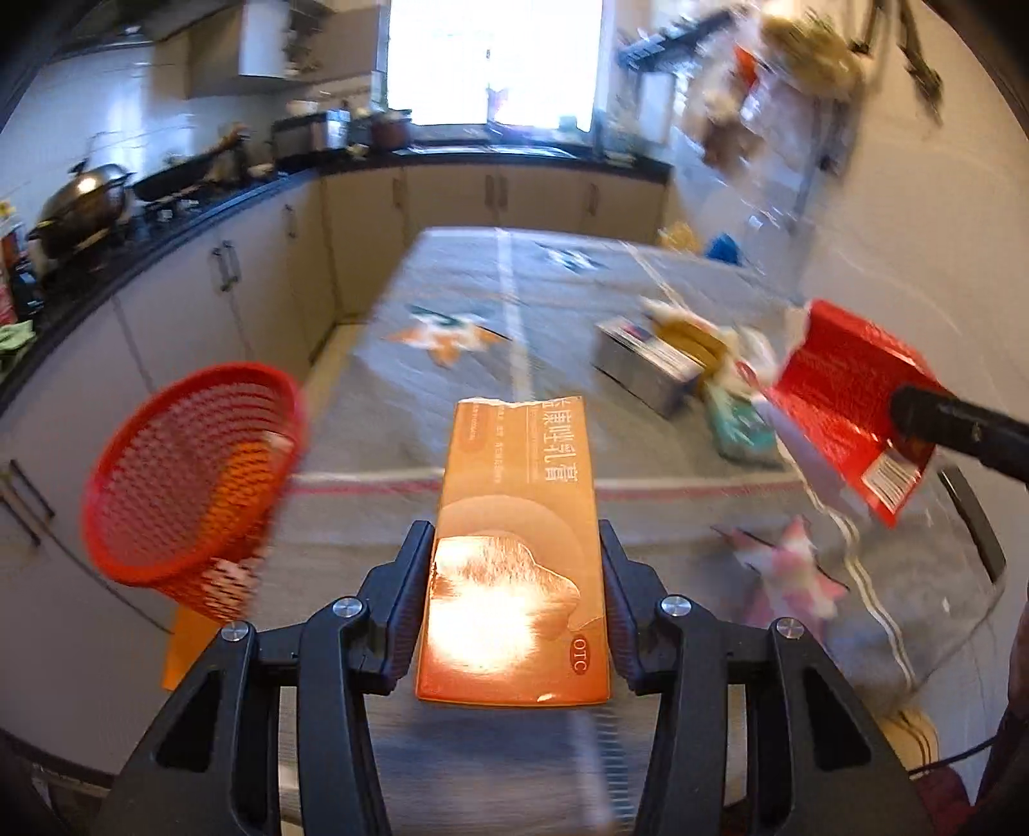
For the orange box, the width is 4.5 centimeters.
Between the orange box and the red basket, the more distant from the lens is the red basket.
